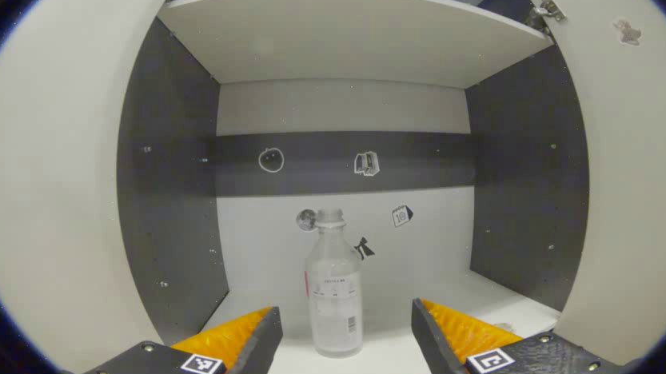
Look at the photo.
**The cabinet shelf located at column 386, row 359: less than 6.4 in from camera? True or false?**
False.

**The bottle located at column 334, row 287: less than 19 in from camera? True or false?**
True.

**Pixel column 267, row 64: less than 34 in from camera? True or false?**
True.

